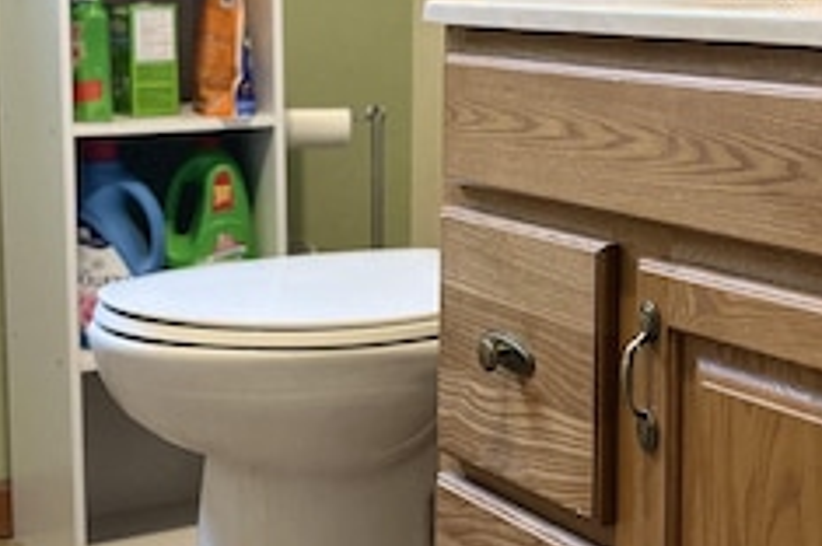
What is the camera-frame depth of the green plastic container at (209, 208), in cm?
226.0
